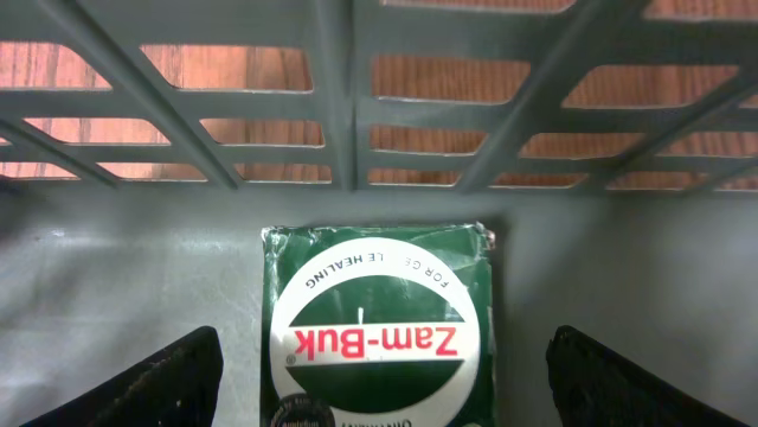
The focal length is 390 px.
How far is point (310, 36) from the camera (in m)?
0.055
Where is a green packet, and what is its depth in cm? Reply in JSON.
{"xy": [377, 345], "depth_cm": 9.9}
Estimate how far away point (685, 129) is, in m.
0.081
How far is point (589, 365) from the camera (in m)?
0.074
